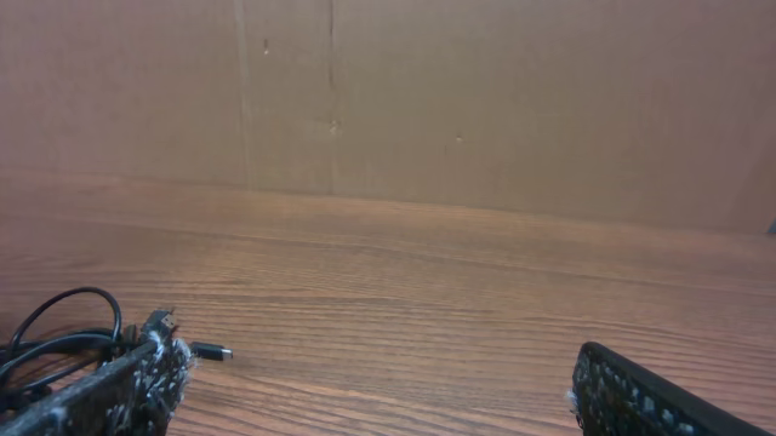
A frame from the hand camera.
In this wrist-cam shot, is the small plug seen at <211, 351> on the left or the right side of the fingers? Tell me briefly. Hmm, left.
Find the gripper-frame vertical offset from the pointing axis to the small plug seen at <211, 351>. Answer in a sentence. Move 17.0 cm down.
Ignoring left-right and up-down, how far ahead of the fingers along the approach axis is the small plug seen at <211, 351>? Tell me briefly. Something like 17.9 cm.
